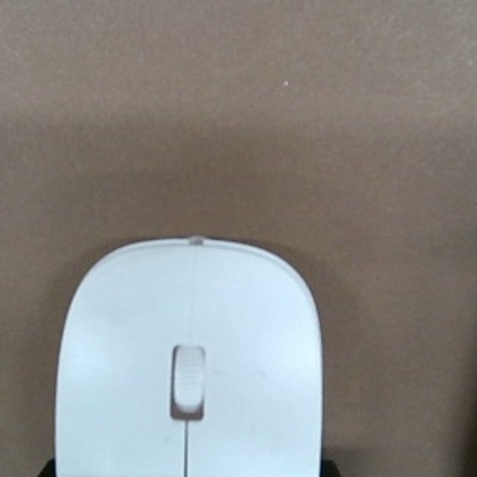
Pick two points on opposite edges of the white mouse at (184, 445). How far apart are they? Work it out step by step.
True size ≈ 5.3 cm
Edge pixels: (56, 445), (320, 445)
Apparent size = 320 - 56 = 264 px
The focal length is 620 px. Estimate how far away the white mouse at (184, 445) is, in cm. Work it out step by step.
Depth = focal length * true size / apparent size = 620 * 5.3 / 264 = 12.4 cm
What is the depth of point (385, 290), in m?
0.14
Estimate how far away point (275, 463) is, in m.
0.12
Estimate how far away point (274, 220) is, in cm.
13.5
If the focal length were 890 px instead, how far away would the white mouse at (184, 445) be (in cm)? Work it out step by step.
Depth = focal length * true size / apparent size = 890 * 5.3 / 264 = 17.9 cm
